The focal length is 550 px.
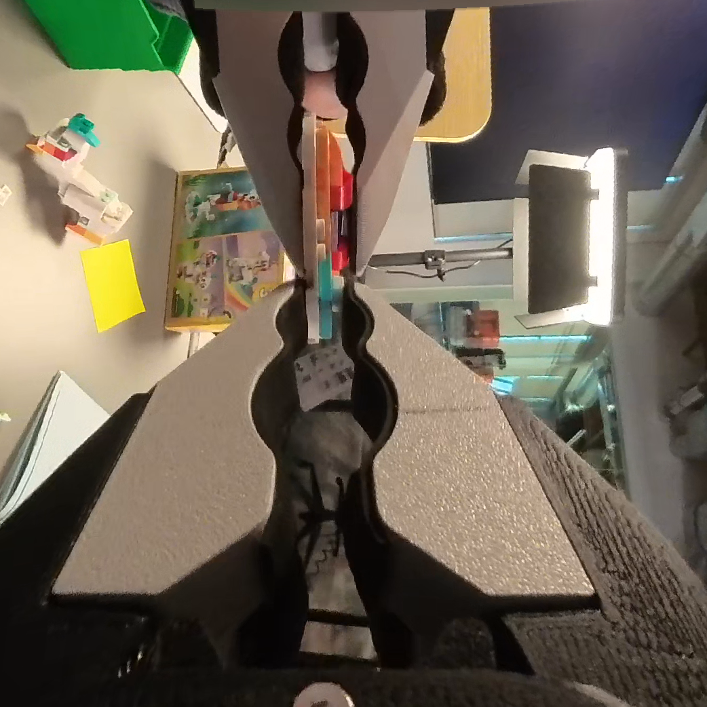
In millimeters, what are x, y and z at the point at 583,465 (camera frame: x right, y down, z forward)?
(34, 16, 84)

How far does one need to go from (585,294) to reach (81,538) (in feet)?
2.24

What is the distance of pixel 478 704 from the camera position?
0.05 m

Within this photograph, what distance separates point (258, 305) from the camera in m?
0.12

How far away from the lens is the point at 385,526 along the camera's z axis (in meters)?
0.07

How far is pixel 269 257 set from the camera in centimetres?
60.6

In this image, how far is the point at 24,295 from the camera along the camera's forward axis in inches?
16.32

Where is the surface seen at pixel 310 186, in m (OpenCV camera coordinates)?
(-0.011, -0.040, 0.129)

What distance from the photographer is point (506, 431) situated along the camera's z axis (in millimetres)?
90

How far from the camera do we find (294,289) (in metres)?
0.13

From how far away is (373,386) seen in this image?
0.333 ft

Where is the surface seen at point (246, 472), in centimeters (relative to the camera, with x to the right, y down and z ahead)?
(-1.6, 1.7, 8.0)

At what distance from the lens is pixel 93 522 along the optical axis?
7.2 centimetres
